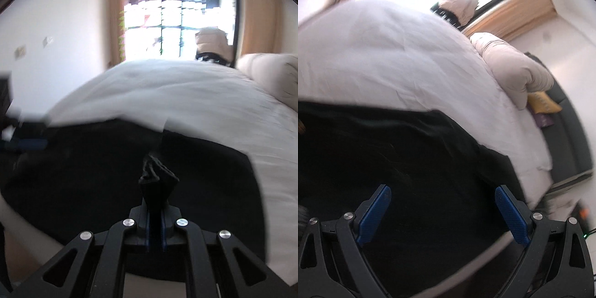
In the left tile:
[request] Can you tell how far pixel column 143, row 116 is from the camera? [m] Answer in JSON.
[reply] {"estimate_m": 0.346}
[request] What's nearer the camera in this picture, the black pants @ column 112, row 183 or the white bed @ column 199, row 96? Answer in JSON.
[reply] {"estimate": "black pants"}
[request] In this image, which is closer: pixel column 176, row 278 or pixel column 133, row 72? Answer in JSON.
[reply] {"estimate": "pixel column 176, row 278"}
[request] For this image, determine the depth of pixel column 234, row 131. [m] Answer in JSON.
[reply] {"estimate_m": 0.314}
